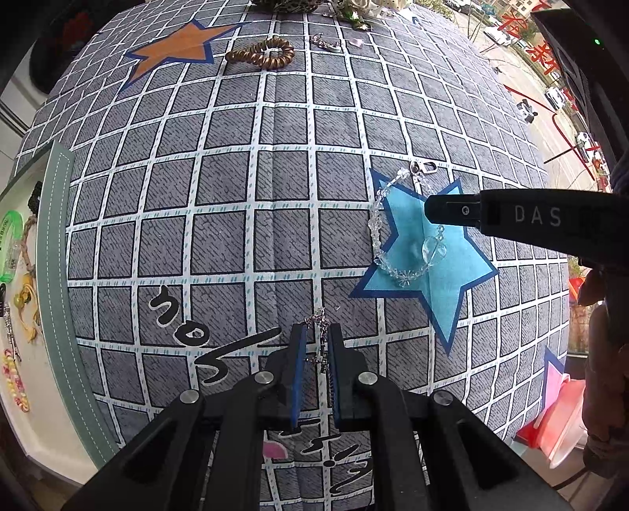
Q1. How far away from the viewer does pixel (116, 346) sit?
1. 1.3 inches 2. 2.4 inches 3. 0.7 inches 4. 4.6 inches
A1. 4. 4.6 inches

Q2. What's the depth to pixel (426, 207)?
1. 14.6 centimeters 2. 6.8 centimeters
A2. 1. 14.6 centimeters

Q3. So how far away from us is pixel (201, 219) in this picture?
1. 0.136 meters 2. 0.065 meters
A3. 1. 0.136 meters

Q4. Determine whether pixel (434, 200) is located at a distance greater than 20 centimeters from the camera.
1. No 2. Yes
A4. 1. No

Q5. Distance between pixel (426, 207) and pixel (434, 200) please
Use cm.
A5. 0.9 centimeters.

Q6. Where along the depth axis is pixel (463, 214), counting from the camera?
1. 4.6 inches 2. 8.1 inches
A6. 1. 4.6 inches

